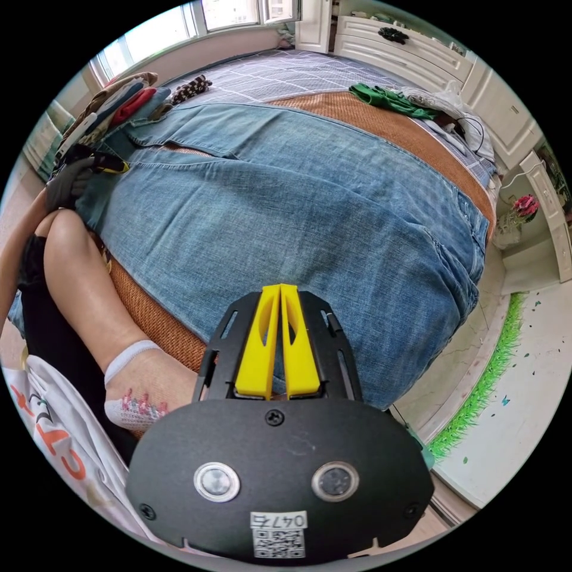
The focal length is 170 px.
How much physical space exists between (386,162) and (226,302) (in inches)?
13.67

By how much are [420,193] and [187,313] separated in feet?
1.286

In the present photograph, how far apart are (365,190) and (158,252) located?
0.297 meters

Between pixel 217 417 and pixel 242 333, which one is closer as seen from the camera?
pixel 217 417

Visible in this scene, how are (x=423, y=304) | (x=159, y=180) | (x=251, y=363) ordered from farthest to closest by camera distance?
(x=159, y=180) > (x=423, y=304) > (x=251, y=363)

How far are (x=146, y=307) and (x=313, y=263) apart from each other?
21.8 centimetres

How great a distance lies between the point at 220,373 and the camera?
0.203 ft

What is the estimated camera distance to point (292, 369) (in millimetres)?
67

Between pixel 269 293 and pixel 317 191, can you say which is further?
pixel 317 191

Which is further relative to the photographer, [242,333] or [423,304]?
[423,304]

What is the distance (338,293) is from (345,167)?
0.661 feet

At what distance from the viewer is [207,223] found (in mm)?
187

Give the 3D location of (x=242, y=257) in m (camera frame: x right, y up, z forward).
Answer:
(-0.050, 0.036, 0.178)

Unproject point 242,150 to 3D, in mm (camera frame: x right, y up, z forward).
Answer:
(-75, 232, 216)

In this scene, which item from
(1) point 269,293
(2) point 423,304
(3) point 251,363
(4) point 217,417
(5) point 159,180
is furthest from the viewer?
(5) point 159,180

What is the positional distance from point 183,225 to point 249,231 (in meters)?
0.098

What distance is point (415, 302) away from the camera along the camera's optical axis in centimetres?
16.3

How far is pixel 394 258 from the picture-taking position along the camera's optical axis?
167 millimetres

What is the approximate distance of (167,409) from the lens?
0.104m

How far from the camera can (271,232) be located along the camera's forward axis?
0.587 ft

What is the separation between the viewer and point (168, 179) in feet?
0.690

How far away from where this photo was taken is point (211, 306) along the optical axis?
0.550 feet

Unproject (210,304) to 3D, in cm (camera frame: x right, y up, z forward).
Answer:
(-8.3, -1.5, 16.8)
